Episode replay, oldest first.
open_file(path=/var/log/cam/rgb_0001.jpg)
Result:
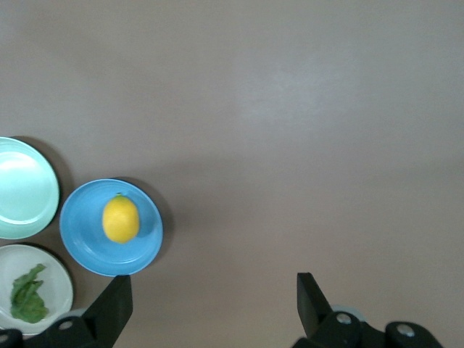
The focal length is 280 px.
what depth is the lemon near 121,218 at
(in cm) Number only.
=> 48.9
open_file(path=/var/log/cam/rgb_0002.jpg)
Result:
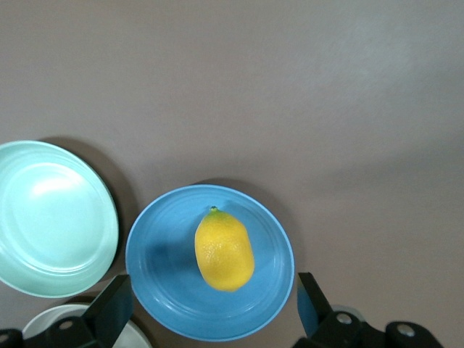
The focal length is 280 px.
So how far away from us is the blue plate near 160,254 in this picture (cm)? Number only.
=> 33.4
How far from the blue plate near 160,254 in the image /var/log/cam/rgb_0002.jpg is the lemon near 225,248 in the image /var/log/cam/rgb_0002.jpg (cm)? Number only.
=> 10.3
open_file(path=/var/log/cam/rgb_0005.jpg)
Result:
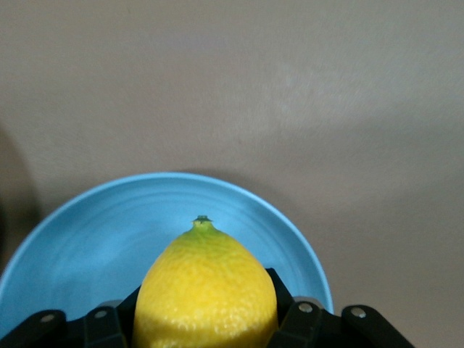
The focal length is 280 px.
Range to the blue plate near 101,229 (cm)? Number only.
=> 16.3
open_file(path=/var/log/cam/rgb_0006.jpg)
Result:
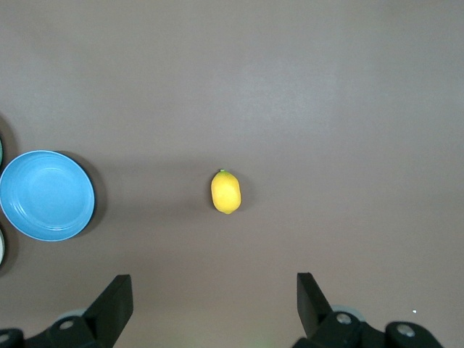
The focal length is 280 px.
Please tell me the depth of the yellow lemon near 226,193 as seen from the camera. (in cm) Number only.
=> 55.2
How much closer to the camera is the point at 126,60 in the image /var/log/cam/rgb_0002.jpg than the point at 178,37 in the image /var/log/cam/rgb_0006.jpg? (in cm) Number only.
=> 24.8
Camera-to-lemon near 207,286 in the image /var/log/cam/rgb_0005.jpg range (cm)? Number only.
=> 10.3
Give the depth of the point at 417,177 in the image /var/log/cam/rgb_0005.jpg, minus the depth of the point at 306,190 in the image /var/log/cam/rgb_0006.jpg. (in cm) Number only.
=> -42.0
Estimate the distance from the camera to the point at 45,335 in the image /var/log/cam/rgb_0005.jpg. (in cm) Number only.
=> 9.5
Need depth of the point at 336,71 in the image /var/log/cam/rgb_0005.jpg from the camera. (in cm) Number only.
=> 18.3
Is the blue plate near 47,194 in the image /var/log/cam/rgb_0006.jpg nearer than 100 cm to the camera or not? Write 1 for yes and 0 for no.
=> 1
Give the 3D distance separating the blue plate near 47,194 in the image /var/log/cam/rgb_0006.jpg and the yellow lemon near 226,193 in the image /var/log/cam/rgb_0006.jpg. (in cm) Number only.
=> 38.9
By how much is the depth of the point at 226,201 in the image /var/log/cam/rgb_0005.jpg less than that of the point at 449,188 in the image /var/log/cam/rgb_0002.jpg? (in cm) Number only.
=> 13.6
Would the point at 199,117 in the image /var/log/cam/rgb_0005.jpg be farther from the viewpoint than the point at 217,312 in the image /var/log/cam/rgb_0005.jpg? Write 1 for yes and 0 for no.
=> 1
